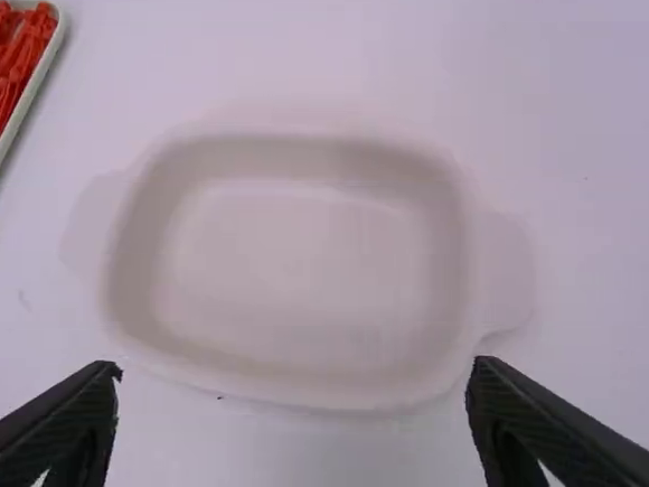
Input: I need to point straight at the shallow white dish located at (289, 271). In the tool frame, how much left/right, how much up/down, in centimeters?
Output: The gripper should go 0.3 centimeters left and 6.4 centimeters down.
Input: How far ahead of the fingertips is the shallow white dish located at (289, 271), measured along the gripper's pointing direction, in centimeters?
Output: Roughly 14.8 centimeters ahead of the tips.
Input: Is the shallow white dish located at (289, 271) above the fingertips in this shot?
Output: Yes.
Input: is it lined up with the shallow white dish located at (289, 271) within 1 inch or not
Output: no
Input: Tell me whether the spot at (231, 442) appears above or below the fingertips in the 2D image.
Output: In the 2D image, the spot at (231, 442) is below the fingertips.
